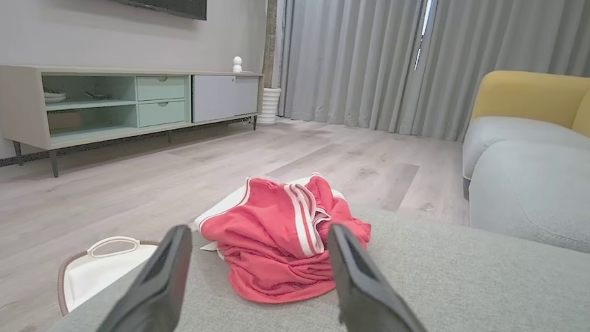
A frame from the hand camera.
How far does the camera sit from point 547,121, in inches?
About 100.3 in
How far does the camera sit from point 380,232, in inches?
About 17.9 in
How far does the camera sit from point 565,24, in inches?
About 124.7 in
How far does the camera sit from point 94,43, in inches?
About 79.7 in
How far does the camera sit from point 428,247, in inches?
About 16.7 in
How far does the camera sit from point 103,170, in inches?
About 69.1 in
